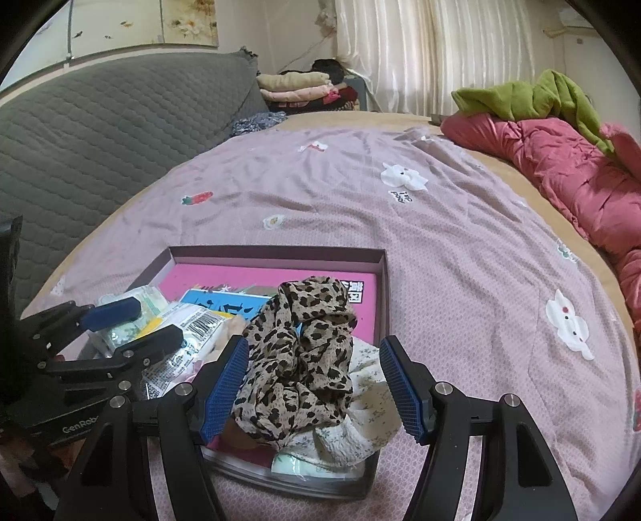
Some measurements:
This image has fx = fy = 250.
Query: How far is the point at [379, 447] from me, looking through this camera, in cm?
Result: about 8.8 centimeters
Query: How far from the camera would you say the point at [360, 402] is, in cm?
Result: about 11.1 centimeters
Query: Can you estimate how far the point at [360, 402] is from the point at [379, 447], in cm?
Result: about 2.7 centimeters
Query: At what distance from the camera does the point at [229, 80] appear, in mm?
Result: about 1031 millimeters
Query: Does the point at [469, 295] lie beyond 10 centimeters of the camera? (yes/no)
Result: yes
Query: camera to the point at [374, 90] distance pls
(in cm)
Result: about 196.6 centimeters
